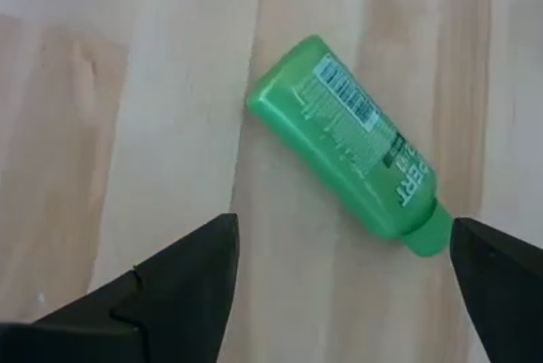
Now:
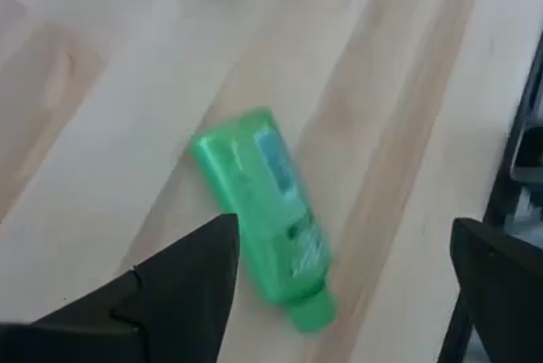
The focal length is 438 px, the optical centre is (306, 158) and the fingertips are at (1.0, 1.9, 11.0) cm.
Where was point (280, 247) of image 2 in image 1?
[380, 180]
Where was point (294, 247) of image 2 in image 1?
[394, 174]
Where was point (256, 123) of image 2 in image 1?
[310, 56]
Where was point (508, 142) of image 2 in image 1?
out of view
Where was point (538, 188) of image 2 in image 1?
out of view
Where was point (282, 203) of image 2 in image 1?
[367, 132]
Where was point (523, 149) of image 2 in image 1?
out of view
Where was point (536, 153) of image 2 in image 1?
out of view
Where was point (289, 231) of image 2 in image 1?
[383, 160]
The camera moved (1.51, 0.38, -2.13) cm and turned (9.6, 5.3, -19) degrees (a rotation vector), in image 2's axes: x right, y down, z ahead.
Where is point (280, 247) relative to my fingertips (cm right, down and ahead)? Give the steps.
Match in image 1: (380, 180)
Lens distortion: small
With the camera's turn undone = (380, 180) rotated by (-9.6, -5.3, 19) degrees = (317, 270)
Parallax in x = 317 − 280 = 37 px
Pixels from centre = 317 − 306 = 11 px
Depth = (focal length × move right − pixels from centre × move ahead) ÷ parallax = (438 × 1.51 − 11 × (-2.13)) ÷ 37 = (661.38 − (-23.43)) ÷ 37 = 684.81 ÷ 37 = 18.5 cm
Right of the camera = (x − centre x) × depth ÷ focal length = (280 − 306) × 18.5 ÷ 438 = -1.1 cm
Down from the camera = (y − centre y) × depth ÷ focal length = (247 − 158) × 18.5 ÷ 438 = 3.8 cm
Offset = (right, down, depth) − fingertips = (-1.1, 3.8, 18.5) − (1.0, 1.9, 11.0) = (-2.1, 1.9, 7.5) cm
Between the fingers? no
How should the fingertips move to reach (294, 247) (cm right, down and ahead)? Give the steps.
Match in image 1: (394, 174)
Lens distortion: small
With the camera's turn undone = (394, 174) rotated by (-9.6, -5.3, 19) degrees = (333, 268)
Parallax in x = 333 − 294 = 39 px
Pixels from centre = 333 − 306 = 27 px
Depth = (focal length × move right − pixels from centre × move ahead) ÷ parallax = (438 × 1.51 − 27 × (-2.13)) ÷ 39 = (661.38 − (-57.51)) ÷ 39 = 718.89 ÷ 39 = 18.4 cm
Right of the camera = (x − centre x) × depth ÷ focal length = (294 − 306) × 18.4 ÷ 438 = -0.5 cm
Down from the camera = (y − centre y) × depth ÷ focal length = (247 − 158) × 18.4 ÷ 438 = 3.7 cm
Offset = (right, down, depth) − fingertips = (-0.5, 3.7, 18.4) − (1.0, 1.9, 11.0) = (-1.5, 1.8, 7.4) cm
Between the fingers? no
